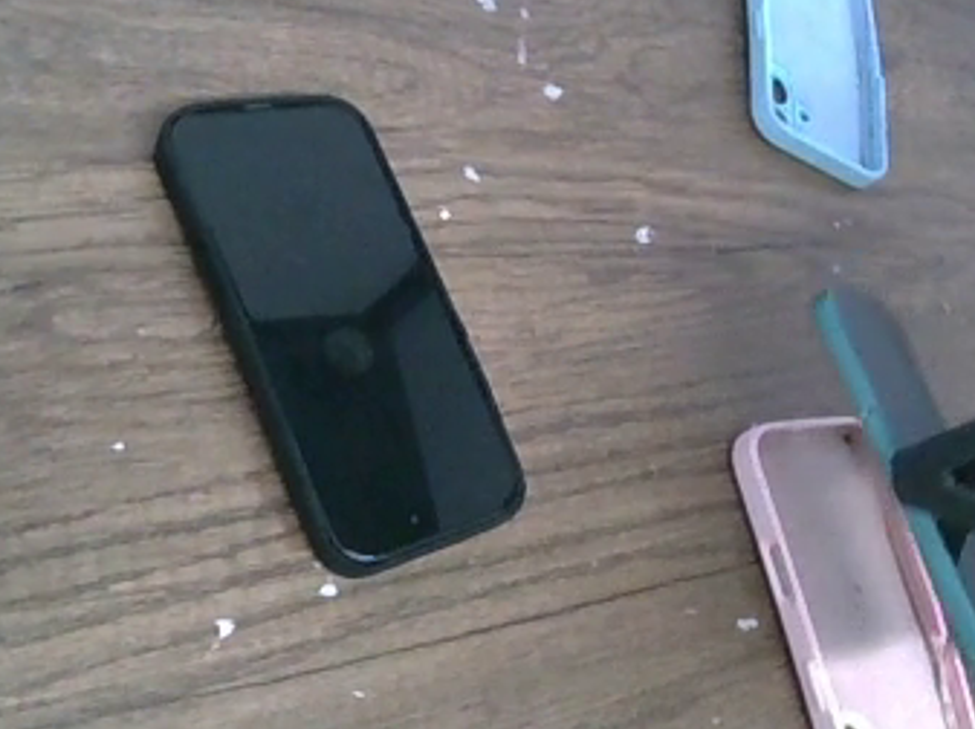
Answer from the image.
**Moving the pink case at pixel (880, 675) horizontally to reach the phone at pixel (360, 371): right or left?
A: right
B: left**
B: left

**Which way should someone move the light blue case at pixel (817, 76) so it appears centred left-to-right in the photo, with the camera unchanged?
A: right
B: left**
B: left

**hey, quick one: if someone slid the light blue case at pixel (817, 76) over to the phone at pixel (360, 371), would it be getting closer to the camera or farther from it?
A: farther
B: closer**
B: closer

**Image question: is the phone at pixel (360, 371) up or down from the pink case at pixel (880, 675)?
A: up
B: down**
A: up

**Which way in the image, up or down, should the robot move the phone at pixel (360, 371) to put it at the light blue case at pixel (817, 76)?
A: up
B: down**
A: up

